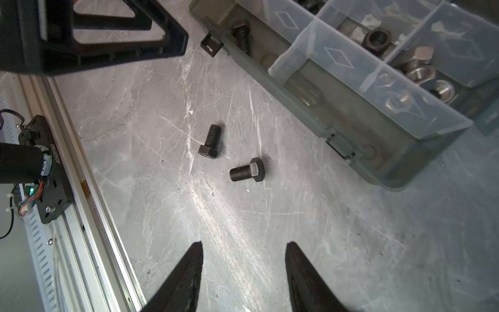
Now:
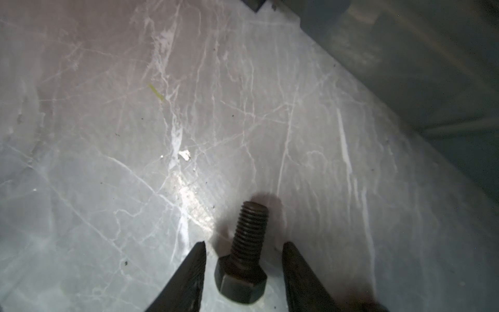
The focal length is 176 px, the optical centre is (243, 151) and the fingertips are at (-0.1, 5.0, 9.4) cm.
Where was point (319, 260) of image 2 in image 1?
[241, 149]
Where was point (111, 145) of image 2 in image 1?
[161, 111]
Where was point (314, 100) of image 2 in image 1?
[241, 87]
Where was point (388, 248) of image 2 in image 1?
[266, 141]
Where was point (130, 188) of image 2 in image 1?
[167, 128]
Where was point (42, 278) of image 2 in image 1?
[123, 173]
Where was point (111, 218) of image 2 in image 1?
[158, 142]
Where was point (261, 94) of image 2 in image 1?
[222, 86]
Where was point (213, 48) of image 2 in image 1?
[205, 70]
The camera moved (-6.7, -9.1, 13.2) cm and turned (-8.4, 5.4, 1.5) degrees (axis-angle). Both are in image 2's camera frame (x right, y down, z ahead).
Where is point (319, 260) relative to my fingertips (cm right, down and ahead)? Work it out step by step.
Match in image 1: (241, 149)
Lens distortion: small
With the camera's turn undone = (241, 149) rotated by (8.4, -5.4, -1.5) degrees = (224, 123)
Shift in y = 123 − 260 = -137 px
Pixels from centre = 123 − 151 = -28 px
Depth = (focal length × move down − pixels from centre × move ahead) / shift = (176 × (-9.1) − (-28) × 13.2) / (-137) = (-1601.6 − (-369.6)) / (-137) = -1232 / (-137) = 9.0 cm
Right of the camera ≈ 3.9 cm
Down from the camera ≈ 5.3 cm
Offset = (right, down, depth) − fingertips = (3.9, 5.3, 9.0) − (-0.1, 5.0, 9.4) = (4.0, 0.3, -0.4) cm
Between the fingers? maybe
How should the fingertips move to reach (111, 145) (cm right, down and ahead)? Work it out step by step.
Match in image 1: (161, 111)
Lens distortion: small, but non-square pixels can throw off triangulation
Depth by eye ≈ 12.0 cm
Right of the camera = (x − centre x) × depth / focal length = (111 − 243) × 12.0 / 176 = -9.0 cm
Down from the camera = (y − centre y) × depth / focal length = (145 − 151) × 12.0 / 176 = -0.4 cm
Offset = (right, down, depth) − fingertips = (-9.0, -0.4, 12.0) − (-0.1, 5.0, 9.4) = (-8.9, -5.4, 2.6) cm
Between the fingers? no
